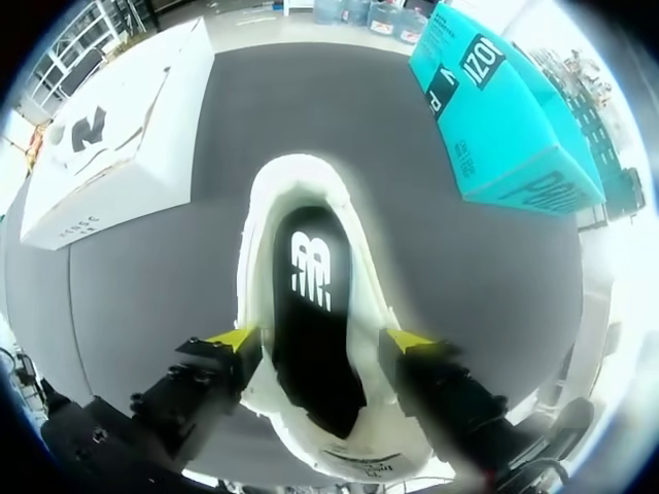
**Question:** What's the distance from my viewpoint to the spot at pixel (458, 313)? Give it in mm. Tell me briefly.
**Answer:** The spot at pixel (458, 313) has a depth from the camera of 213 millimetres.

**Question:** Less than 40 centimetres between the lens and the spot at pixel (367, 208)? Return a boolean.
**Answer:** true

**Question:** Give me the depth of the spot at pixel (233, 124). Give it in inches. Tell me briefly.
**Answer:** Looking through the camera, the spot at pixel (233, 124) is about 8.5 inches away.

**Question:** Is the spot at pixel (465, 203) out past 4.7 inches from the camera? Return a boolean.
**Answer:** true

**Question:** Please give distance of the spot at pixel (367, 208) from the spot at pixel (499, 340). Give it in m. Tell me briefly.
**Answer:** The distance from the spot at pixel (367, 208) to the spot at pixel (499, 340) is 0.272 metres.

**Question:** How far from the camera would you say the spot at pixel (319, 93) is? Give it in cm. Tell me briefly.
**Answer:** In camera coordinates, the spot at pixel (319, 93) has a depth of 23.1 centimetres.

